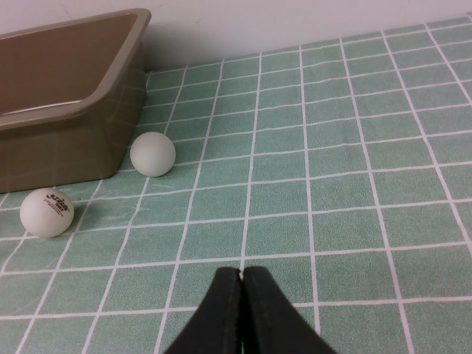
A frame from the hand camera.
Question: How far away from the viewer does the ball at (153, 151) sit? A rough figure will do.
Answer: That's 38cm.

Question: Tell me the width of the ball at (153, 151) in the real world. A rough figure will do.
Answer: Just about 4cm.

